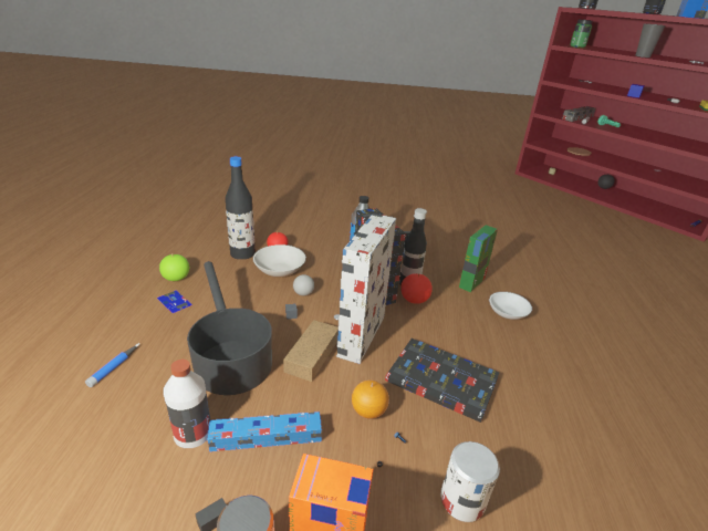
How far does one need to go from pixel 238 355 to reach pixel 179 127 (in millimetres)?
1890

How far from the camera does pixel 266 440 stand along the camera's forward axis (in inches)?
32.04

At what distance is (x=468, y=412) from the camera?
0.903 m

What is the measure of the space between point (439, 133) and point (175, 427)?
93.21 inches

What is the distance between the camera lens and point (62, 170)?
186.1cm

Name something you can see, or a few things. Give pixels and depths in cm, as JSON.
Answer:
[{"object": "block", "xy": [209, 516], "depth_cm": 68.5}, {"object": "box", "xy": [311, 351], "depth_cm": 98.7}, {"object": "bowl", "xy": [510, 305], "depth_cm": 124.0}, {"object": "bottle", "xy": [414, 247], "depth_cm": 121.3}]

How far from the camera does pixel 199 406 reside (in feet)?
2.544

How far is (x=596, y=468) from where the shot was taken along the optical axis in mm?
828

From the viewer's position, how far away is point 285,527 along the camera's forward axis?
70.4cm

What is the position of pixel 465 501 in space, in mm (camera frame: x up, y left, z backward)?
(-366, -172, -700)

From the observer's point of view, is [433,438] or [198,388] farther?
[433,438]

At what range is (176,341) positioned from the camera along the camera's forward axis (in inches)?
41.10

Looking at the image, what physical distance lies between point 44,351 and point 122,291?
0.243 meters

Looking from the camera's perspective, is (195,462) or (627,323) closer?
(195,462)

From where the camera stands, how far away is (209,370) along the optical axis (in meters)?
0.883

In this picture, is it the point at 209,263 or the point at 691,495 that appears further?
the point at 209,263

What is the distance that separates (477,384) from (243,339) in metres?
0.533

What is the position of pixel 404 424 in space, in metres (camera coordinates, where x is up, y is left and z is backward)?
(-0.311, -0.099, -0.885)
